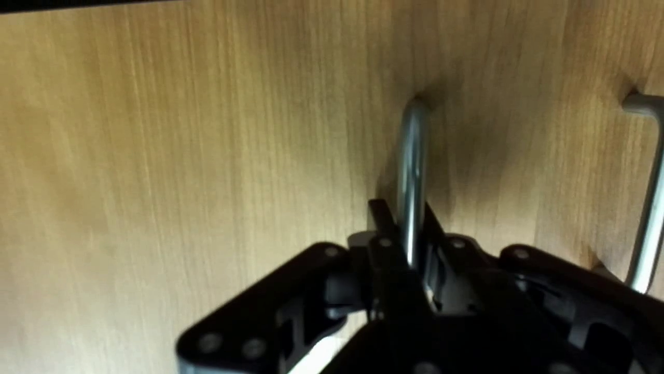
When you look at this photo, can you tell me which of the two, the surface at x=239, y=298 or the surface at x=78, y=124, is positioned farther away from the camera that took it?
The surface at x=78, y=124
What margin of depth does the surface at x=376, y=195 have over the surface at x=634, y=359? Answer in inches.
Roughly 5.2 inches
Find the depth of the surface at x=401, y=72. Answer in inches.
Roughly 8.1 inches
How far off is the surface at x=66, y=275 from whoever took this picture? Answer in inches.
Roughly 10.1 inches
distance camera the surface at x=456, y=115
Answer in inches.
Roughly 8.3 inches
